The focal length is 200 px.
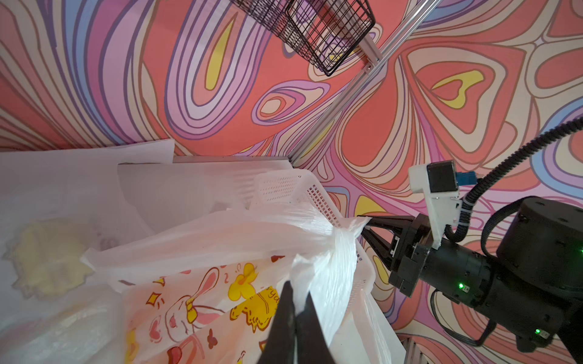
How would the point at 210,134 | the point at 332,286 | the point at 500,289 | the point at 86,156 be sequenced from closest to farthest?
1. the point at 332,286
2. the point at 500,289
3. the point at 86,156
4. the point at 210,134

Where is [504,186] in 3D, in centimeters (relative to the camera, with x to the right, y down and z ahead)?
(52.2, 1.7, 50.1)

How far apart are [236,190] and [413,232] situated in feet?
1.413

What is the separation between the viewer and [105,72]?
1.053 feet

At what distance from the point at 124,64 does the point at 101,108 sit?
90 mm

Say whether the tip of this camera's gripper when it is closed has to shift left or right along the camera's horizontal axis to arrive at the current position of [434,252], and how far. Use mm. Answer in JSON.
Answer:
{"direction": "right", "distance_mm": 171}

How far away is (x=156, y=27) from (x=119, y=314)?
0.401 meters

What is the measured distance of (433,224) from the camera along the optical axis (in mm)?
244

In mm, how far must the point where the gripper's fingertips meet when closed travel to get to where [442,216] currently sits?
232

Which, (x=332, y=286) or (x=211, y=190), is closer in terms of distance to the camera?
(x=332, y=286)

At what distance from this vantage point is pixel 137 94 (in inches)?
14.63

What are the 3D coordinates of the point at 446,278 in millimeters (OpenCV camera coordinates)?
(180, 109, 237)

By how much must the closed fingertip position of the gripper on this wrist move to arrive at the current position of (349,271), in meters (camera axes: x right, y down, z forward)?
(0.034, 0.001, 0.025)

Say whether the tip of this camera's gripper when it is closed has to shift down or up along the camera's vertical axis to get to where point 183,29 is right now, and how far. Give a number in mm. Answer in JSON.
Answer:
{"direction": "up", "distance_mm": 282}

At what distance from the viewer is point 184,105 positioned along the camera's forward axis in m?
0.441

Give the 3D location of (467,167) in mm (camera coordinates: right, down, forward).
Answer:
(464, -28, 541)

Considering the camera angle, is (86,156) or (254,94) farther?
(254,94)

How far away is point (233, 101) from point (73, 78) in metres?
0.275

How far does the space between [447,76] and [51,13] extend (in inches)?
31.02

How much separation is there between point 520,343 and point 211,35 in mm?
582

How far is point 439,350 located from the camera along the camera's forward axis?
61.2cm

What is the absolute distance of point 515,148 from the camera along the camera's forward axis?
48.5 cm

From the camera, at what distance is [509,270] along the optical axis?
0.214 m

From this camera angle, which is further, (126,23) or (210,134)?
(210,134)

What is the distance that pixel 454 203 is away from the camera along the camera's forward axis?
23.5cm

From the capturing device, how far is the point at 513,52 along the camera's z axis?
47.9 centimetres

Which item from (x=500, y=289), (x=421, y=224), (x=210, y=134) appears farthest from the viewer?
(x=210, y=134)
